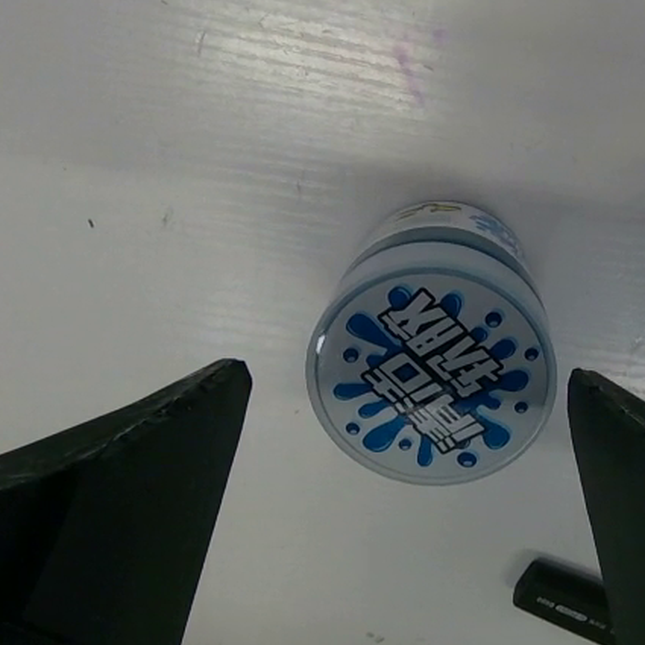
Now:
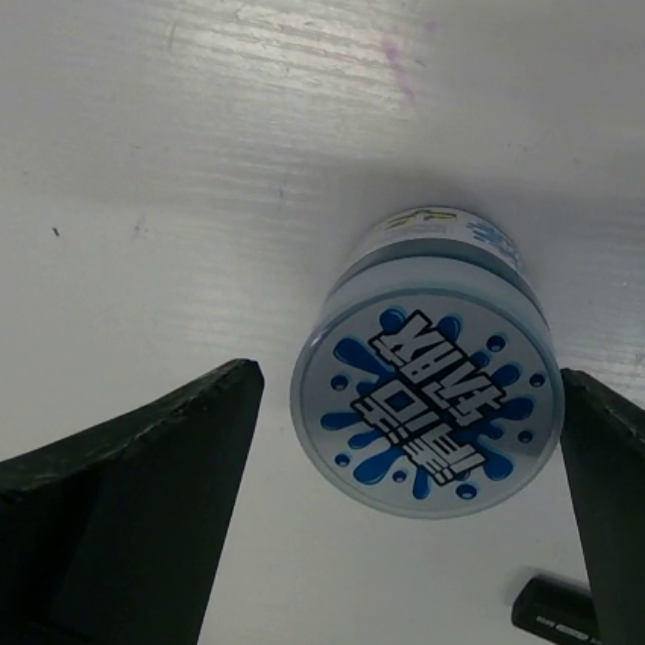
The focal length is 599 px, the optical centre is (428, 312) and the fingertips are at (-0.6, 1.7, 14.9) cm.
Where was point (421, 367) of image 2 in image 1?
[425, 341]
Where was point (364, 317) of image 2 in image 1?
[374, 294]
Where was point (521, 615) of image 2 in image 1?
[522, 596]
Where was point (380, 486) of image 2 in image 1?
[387, 453]
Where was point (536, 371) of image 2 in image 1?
[531, 345]
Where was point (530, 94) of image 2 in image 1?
[532, 98]
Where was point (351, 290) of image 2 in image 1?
[362, 271]
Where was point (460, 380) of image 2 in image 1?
[461, 353]
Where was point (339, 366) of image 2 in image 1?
[351, 339]
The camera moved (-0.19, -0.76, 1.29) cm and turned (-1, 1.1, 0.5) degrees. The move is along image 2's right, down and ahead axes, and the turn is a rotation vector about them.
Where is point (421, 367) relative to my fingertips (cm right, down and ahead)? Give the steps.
Same point in image 1: (425, 341)
Lens distortion: small
Corrected for the turn = (425, 341) rotated by (1, -1.1, -0.5) degrees = (414, 331)
Disparity in y = 331 - 367 = -36 px
Pixels from centre = 331 - 312 = 19 px
Depth = (focal length * move down - pixels from centre * move ahead) / disparity = (599 * (-0.76) - 19 * 1.29) / (-36) = (-455.24 - 24.51) / (-36) = -479.75 / (-36) = 13.3 cm
Right of the camera = (x - centre x) * depth / focal length = (421 - 428) * 13.3 / 599 = -0.2 cm
Down from the camera = (y - centre y) * depth / focal length = (367 - 312) * 13.3 / 599 = 1.2 cm
From the fingertips = (right, down, depth) - fingertips = (-0.2, 1.2, 13.3) - (-0.6, 1.7, 14.9) = (0.4, -0.5, -1.6) cm
Between the fingers? maybe
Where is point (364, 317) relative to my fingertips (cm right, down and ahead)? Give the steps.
Same point in image 1: (374, 294)
Lens distortion: small
Corrected for the turn = (374, 294) rotated by (1, -1.1, -0.5) degrees = (362, 284)
Disparity in y = 284 - 317 = -33 px
Pixels from centre = 284 - 312 = -28 px
Depth = (focal length * move down - pixels from centre * move ahead) / disparity = (599 * (-0.76) - (-28) * 1.29) / (-33) = (-455.24 - (-36.12)) / (-33) = -419.12 / (-33) = 12.7 cm
Right of the camera = (x - centre x) * depth / focal length = (364 - 428) * 12.7 / 599 = -1.4 cm
Down from the camera = (y - centre y) * depth / focal length = (317 - 312) * 12.7 / 599 = 0.1 cm
From the fingertips = (right, down, depth) - fingertips = (-1.4, 0.1, 12.7) - (-0.6, 1.7, 14.9) = (-0.8, -1.6, -2.2) cm
Between the fingers? no
